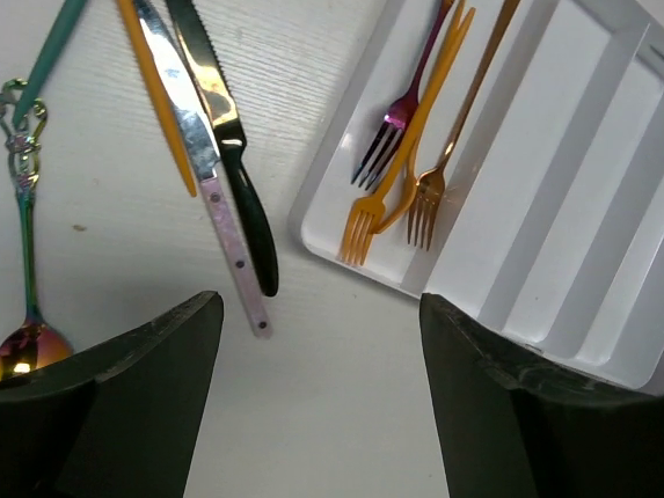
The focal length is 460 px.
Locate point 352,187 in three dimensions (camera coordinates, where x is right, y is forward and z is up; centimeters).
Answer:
(1.5, 32.0, 4.3)

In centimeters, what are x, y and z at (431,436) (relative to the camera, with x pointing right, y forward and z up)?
(8.6, 38.8, -16.1)

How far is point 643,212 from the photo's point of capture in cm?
37.3

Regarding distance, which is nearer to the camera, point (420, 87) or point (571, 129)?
point (420, 87)

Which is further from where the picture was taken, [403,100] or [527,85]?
[527,85]

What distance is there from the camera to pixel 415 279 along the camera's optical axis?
33.3 cm

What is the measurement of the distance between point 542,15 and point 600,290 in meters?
0.223

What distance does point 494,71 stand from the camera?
34.0cm

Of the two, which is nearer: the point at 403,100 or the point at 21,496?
the point at 21,496

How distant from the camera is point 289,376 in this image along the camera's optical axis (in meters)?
0.334

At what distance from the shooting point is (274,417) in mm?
336

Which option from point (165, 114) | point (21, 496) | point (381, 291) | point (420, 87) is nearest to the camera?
point (21, 496)

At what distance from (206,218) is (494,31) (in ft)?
0.810

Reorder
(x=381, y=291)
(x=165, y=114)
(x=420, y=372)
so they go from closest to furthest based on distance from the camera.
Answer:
(x=165, y=114) < (x=381, y=291) < (x=420, y=372)

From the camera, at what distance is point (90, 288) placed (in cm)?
28.0

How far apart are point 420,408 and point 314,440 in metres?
0.093

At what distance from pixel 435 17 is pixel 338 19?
0.071 metres

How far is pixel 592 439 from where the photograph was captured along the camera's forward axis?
0.162ft

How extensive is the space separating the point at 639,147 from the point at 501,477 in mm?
422

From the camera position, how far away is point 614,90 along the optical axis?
0.345 meters

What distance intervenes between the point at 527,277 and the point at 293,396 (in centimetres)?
20.2

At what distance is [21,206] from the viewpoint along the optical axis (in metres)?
0.258

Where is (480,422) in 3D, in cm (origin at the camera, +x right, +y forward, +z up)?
(2.9, 8.7, -3.4)
